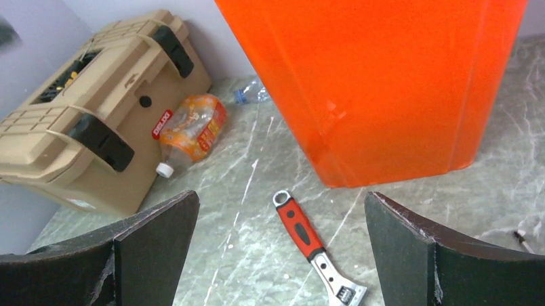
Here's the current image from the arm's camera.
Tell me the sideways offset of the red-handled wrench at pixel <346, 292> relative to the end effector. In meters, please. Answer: Right 0.072 meters.
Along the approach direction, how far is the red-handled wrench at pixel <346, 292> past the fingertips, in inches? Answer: 1.1 inches.
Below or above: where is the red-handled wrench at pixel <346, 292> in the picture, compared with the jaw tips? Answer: Below.
